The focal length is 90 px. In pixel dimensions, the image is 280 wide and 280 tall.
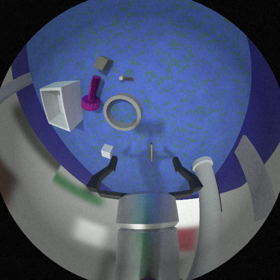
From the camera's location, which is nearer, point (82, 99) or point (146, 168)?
point (82, 99)

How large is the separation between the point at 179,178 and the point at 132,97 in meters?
0.42

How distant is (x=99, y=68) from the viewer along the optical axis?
134mm

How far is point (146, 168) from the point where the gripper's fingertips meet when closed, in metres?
0.25

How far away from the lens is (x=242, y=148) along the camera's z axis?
85.1 centimetres

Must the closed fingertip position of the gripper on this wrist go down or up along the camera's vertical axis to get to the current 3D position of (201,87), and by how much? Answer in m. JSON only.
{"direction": "up", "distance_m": 0.145}

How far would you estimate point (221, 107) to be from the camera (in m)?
0.16

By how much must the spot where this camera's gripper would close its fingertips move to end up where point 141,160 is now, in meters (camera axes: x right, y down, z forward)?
(-0.005, 0.046, 0.196)

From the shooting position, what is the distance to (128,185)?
569 millimetres

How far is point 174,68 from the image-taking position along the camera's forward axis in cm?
13.6

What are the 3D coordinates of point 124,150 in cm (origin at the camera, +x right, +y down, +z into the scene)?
(-5.6, 3.6, 32.5)

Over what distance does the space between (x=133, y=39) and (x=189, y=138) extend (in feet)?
0.94

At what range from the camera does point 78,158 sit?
45.8 centimetres

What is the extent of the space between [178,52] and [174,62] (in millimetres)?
25

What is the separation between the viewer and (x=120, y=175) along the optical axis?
483mm

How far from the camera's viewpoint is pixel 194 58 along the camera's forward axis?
110mm

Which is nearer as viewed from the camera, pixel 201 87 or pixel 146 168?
pixel 201 87

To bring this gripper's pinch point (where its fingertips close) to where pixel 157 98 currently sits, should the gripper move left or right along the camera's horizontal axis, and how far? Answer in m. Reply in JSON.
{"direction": "right", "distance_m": 0.030}

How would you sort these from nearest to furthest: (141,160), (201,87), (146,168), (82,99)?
(201,87) < (82,99) < (141,160) < (146,168)

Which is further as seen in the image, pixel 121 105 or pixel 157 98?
pixel 121 105

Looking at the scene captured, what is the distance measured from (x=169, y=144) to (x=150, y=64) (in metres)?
0.22

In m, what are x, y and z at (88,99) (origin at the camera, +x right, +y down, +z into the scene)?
(-0.118, -0.094, 0.176)

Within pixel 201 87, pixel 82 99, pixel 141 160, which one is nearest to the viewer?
pixel 201 87

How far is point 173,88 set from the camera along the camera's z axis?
0.17 m

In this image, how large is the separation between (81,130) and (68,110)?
5.02 inches

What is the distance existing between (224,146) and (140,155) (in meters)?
0.31

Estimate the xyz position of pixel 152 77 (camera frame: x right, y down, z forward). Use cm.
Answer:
(2.5, -12.7, 15.9)
